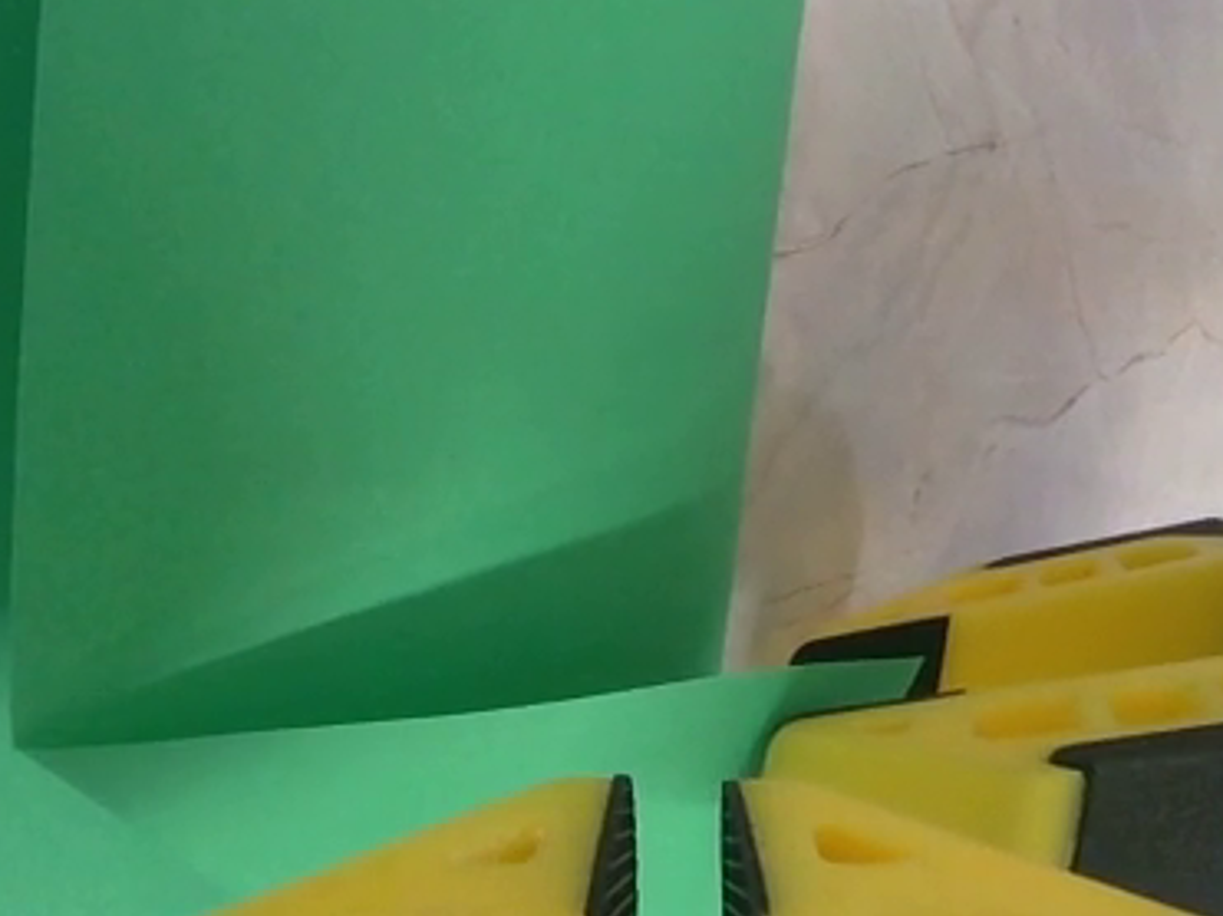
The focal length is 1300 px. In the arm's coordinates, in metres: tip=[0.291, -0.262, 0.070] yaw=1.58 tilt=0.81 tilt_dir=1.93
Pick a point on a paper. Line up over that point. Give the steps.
Paper: pixel (390, 123)
Going straight down, the gripper lands at: (326, 644)
Gap right in the image: about 0.008 m
Gap up in the image: about 0.050 m
Image right, in the arm's axes = (cos(yaw), sin(yaw)) = (cos(1.58), sin(1.58)) = (-0.009, 1.000)
Image up, in the arm's axes = (-sin(yaw), cos(yaw)) = (-1.000, -0.009)
Move = gap right * image right + gap up * image up = 0.008 * (-0.009, 1.000) + 0.050 * (-1.000, -0.009) = (-0.050, 0.008) m
Goal = tip + move = (0.291, -0.262) + (-0.050, 0.008) = (0.241, -0.254) m
Distance to move = sqrt((-0.050)^2 + 0.008^2) = 0.051 m
Lined up to begin with (within 0.02 m)? 0.051 >= 0.02, so no
